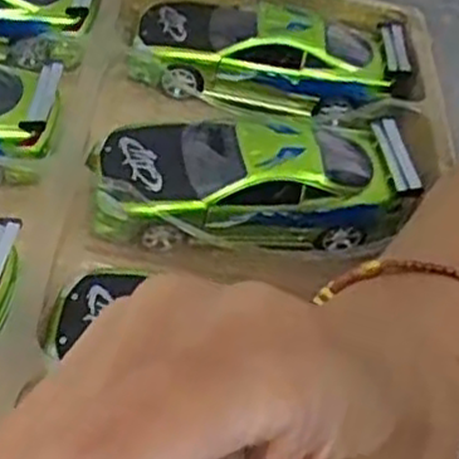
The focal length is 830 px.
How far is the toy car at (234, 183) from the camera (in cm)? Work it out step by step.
Edges: (94, 188), (423, 183)
Real span ≈ 13.8 cm
Span in the image = √((423 − 94)² + (188 − 183)²) = 329 px
Distance = focal length × real span ÷ span in the image = 830 × 13.8 ÷ 329 = 34.8 cm
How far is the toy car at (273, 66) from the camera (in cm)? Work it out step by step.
Edges: (135, 35), (411, 75)
Real span ≈ 13.8 cm
Span in the image = √((411 − 135)² + (75 − 35)²) = 279 px
Distance = focal length × real span ÷ span in the image = 830 × 13.8 ÷ 279 = 41.1 cm
